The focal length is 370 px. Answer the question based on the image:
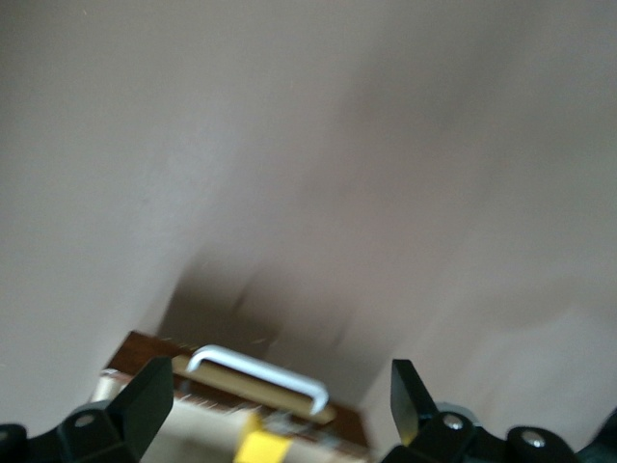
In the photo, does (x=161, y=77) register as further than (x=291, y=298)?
No

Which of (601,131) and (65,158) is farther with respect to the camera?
(601,131)

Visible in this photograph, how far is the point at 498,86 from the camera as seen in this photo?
492 mm

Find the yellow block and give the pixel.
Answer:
(262, 449)

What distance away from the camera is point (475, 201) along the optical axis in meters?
0.54

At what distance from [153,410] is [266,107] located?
418 millimetres

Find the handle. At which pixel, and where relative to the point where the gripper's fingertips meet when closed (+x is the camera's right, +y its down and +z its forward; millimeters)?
(257, 371), offset (-50, 101, 266)

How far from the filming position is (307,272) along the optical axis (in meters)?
0.56

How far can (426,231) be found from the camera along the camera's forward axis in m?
0.55

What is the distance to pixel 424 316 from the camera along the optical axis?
0.60 meters

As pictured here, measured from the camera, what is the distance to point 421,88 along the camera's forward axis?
487 mm

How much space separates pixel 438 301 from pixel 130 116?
51.6cm

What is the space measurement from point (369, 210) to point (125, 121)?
1.138 ft

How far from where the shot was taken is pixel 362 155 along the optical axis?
1.674ft

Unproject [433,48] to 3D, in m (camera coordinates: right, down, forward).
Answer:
(0.156, -0.236, 0.473)

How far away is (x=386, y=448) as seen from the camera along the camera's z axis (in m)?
0.68

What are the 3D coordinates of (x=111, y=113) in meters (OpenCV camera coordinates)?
(-0.256, -0.153, 0.474)

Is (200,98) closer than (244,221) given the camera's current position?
Yes

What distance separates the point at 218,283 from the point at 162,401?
424 millimetres
